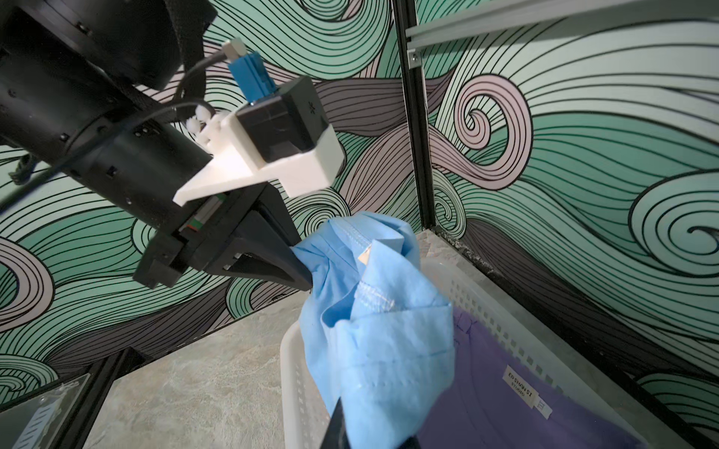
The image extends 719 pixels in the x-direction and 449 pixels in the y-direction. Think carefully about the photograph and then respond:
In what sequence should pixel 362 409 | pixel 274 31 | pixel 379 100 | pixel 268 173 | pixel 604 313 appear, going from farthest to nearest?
pixel 379 100, pixel 274 31, pixel 604 313, pixel 268 173, pixel 362 409

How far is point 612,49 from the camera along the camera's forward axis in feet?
0.76

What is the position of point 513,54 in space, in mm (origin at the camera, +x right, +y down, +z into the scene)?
(192, -200, 319)

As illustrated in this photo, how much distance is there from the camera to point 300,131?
0.12m

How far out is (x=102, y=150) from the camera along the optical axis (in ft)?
0.45

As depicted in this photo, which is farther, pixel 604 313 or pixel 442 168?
pixel 442 168

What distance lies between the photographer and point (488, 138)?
40.7 cm

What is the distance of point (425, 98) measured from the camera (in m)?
0.51

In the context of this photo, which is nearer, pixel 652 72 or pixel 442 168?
pixel 652 72

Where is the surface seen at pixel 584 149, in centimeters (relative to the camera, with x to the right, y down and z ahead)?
(25.3, -7.9, 28.7)

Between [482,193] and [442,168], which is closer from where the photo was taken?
[482,193]

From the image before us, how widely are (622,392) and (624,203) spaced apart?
227mm

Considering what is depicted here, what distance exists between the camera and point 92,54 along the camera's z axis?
130 millimetres

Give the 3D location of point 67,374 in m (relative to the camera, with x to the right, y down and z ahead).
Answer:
(-0.604, 0.288, 0.514)

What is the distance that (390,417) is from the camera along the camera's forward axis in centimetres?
6.9

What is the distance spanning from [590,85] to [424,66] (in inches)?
11.46

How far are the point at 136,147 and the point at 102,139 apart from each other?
15mm

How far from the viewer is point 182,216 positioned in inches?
6.17

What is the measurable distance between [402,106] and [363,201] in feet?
0.69

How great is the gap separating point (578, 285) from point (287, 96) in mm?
433

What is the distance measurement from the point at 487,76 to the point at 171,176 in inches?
15.94

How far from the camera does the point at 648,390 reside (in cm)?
31.4

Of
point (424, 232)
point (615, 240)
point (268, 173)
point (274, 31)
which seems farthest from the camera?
point (424, 232)
